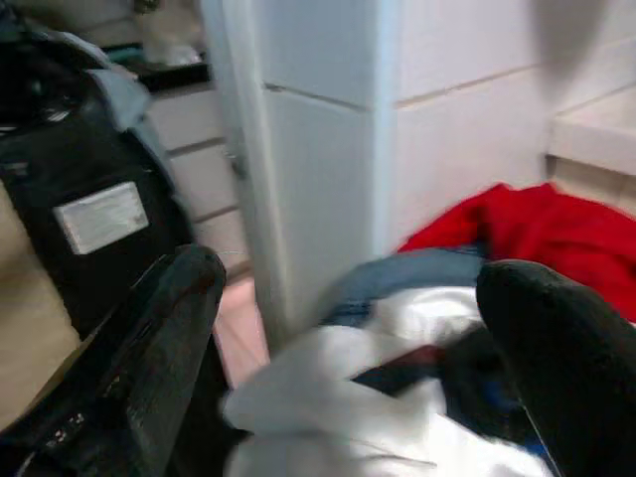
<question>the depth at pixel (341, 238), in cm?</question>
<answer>That's 30.4 centimeters.</answer>
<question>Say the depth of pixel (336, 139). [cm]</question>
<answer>Pixel (336, 139) sits about 26.3 centimeters away.</answer>
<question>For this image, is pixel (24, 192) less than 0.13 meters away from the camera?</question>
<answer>no</answer>
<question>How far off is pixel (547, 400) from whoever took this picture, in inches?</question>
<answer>3.0 inches or so.</answer>
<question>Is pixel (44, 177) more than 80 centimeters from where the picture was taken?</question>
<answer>no</answer>
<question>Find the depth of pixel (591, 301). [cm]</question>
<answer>7.1 centimeters or so.</answer>
